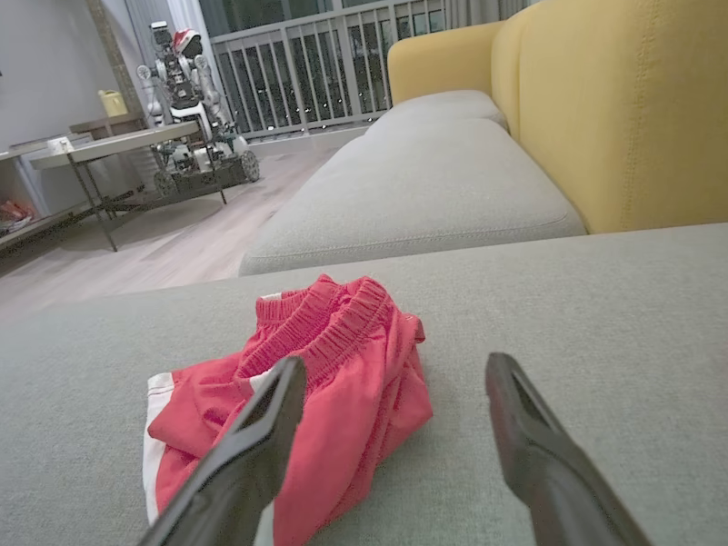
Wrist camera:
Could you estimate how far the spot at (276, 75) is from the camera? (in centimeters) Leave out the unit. 417.1
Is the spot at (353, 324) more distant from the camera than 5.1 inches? yes
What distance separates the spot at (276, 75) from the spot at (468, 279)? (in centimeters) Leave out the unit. 421.9
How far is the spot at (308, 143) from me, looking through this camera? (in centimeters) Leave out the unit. 416.1
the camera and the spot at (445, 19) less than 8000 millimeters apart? yes
